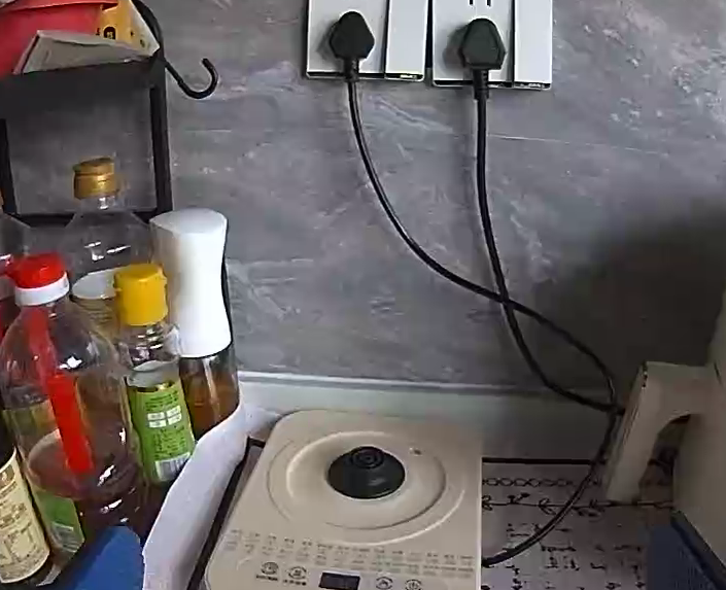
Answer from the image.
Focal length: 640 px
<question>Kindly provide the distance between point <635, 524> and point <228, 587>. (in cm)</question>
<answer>30.6 cm.</answer>
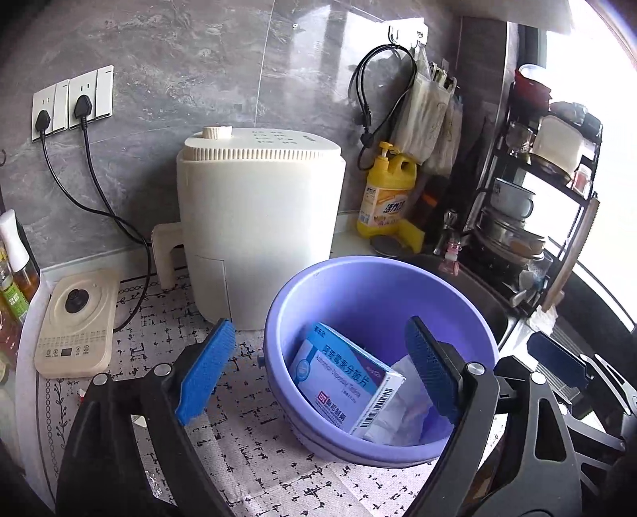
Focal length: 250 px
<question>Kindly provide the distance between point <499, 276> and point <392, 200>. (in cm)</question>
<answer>35.6 cm.</answer>
